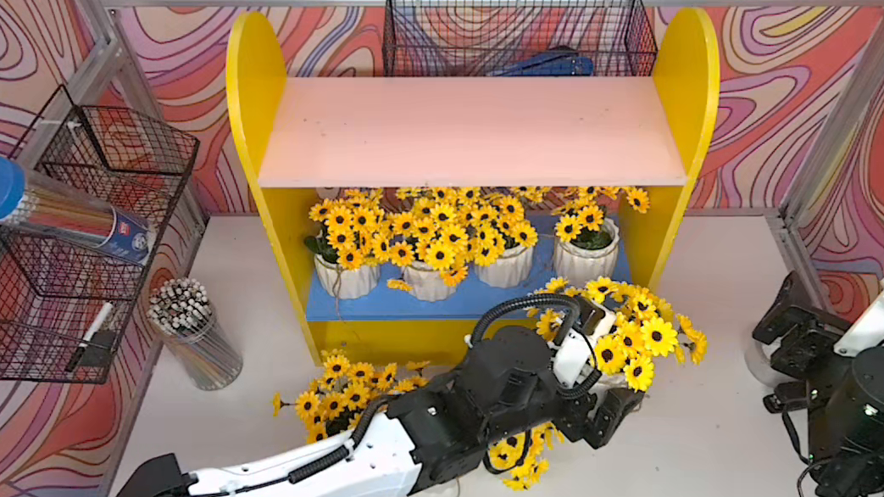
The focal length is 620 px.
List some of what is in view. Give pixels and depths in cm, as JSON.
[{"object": "blue object in rear basket", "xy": [561, 62], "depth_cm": 90.4}, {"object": "clear cup of pencils", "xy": [182, 312], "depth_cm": 84.9}]
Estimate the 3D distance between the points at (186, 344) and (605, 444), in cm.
60.0
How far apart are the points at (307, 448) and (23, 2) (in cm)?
70.6
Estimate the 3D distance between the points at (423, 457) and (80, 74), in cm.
76.2
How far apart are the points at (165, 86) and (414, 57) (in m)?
0.42
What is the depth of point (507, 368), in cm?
54.2
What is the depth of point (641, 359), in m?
0.61
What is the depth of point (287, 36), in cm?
98.3
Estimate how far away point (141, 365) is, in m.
1.05
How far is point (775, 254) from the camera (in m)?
1.18
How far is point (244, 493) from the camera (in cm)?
45.2
